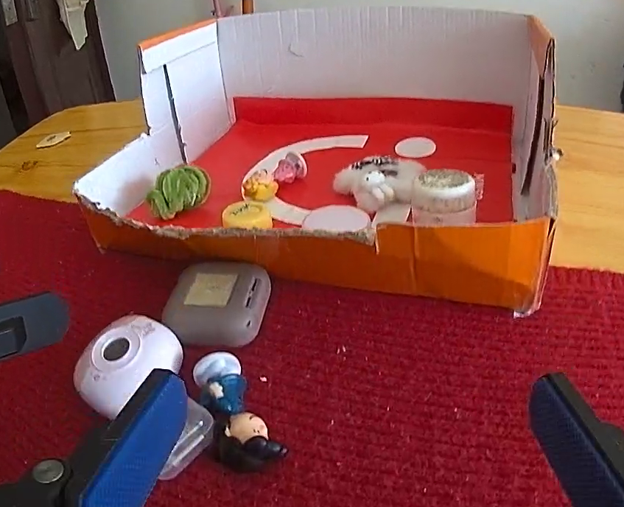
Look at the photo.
Question: Along the viewing direction, how far away is the toy figurine located at (236, 421), in cm? Just the number.
Answer: 16

Question: Along the viewing direction, how far away is point (521, 264), in cm? Just the number.
Answer: 18

Question: Along the viewing direction, how far away is point (343, 181), in cm? Just the number.
Answer: 30

Question: Along the viewing direction, how far away is point (203, 285), in cm? Just the number.
Answer: 22

Question: Along the viewing direction, how far away is point (214, 333), in cm? Just the number.
Answer: 20

